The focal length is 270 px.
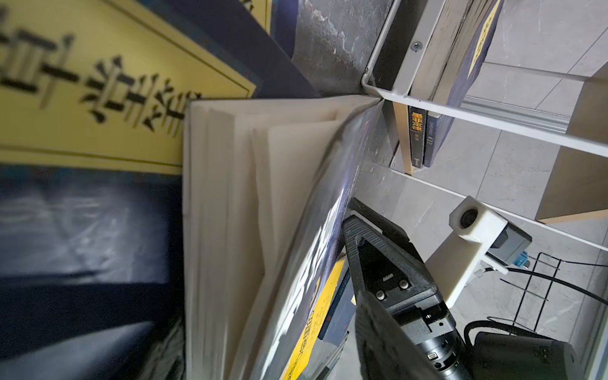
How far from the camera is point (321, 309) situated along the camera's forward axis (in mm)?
300

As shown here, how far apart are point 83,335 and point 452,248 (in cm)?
27.5

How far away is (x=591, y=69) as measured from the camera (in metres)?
0.57

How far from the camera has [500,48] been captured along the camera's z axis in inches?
23.67

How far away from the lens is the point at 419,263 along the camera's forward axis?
0.805 ft

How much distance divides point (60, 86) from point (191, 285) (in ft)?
0.18

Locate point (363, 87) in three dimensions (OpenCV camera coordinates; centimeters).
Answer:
(4.7, -7.9, 21.7)

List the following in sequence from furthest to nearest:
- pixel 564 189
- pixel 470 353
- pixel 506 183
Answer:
pixel 506 183, pixel 564 189, pixel 470 353

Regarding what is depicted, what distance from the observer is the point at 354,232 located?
24.6 centimetres

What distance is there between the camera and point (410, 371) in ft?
0.25

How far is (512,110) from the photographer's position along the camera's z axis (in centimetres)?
79.2

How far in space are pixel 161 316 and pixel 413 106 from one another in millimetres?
202

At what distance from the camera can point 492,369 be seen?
0.26 metres

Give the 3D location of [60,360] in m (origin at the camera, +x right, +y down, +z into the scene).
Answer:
(-0.055, 0.036, 0.059)

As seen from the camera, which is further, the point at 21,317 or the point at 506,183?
the point at 506,183

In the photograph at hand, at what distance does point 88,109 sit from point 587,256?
38.66 inches

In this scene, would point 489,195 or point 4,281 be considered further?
point 489,195

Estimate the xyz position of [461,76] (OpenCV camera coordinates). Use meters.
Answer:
(0.136, -0.094, 0.241)

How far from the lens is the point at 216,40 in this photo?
0.187 feet

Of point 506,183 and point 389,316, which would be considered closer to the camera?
point 389,316

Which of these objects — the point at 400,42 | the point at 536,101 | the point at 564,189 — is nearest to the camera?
the point at 400,42

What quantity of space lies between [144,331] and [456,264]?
0.824ft
